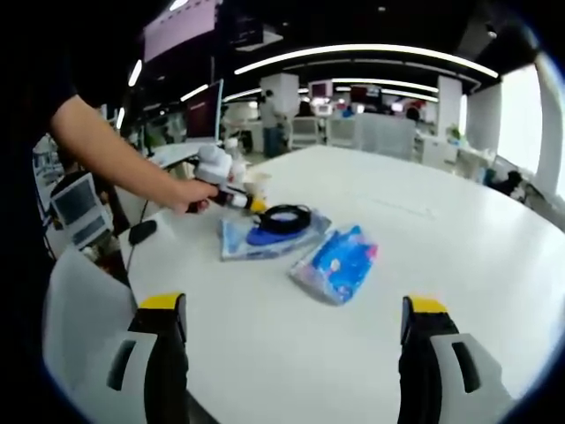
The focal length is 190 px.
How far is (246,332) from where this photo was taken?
0.668 ft

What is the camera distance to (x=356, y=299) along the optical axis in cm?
23.9

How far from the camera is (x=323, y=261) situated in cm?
25.8

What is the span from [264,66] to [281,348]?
243.43 inches

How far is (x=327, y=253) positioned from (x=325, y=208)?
205 millimetres

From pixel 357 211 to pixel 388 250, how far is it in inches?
5.76

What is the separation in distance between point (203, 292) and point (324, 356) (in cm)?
20.2

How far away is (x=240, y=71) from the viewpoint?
13.874ft

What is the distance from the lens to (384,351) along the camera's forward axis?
163mm

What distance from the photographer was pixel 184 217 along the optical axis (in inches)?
18.19

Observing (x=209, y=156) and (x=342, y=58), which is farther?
(x=342, y=58)

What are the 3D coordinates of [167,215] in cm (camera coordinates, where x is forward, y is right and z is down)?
(47.9, -37.5, 0.0)

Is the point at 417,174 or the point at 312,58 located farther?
the point at 312,58

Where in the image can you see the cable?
(282, 217)

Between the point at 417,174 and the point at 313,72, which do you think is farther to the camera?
the point at 313,72

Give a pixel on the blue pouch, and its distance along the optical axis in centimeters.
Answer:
[337, 262], 27.6 centimeters

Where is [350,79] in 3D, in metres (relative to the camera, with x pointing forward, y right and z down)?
(4.393, 1.790, -4.098)

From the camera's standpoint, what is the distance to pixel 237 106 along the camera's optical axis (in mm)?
4487

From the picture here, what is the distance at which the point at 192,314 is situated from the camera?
220 millimetres
